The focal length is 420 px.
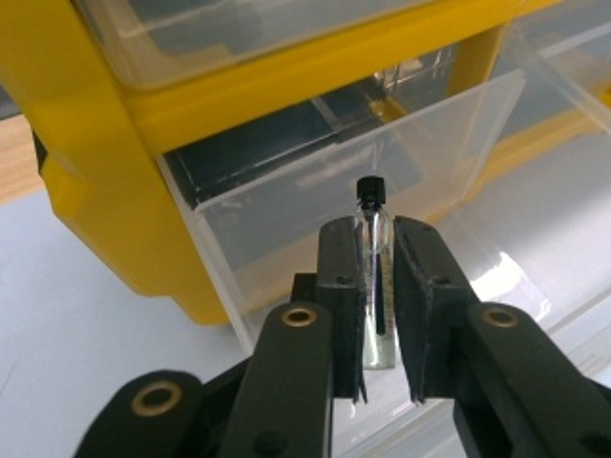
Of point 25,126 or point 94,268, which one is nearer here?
point 94,268

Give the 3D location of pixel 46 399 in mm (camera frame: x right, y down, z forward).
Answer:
(-110, 73, 183)

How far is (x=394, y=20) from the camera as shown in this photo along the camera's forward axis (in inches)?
4.48

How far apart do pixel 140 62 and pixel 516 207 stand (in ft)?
0.659

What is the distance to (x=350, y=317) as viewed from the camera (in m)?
0.079

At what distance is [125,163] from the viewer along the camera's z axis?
0.314ft

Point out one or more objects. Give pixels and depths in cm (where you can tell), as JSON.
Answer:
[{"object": "black cap", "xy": [369, 191], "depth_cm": 9.8}, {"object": "small glass vial", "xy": [375, 277]}, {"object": "open drawer", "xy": [461, 220], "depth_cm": 21.8}]

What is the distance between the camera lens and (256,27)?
99mm

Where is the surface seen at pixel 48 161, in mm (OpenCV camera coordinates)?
(-60, -16, 101)

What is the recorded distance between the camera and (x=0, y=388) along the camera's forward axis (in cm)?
18.7

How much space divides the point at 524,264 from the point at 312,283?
0.514 ft

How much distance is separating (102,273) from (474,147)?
184 mm

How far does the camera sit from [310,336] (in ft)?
0.222

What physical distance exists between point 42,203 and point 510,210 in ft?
0.848

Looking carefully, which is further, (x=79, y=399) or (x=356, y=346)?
(x=79, y=399)

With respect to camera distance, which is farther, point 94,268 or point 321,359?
point 94,268

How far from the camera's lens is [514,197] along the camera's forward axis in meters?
0.224

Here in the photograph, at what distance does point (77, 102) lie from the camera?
3.22 inches
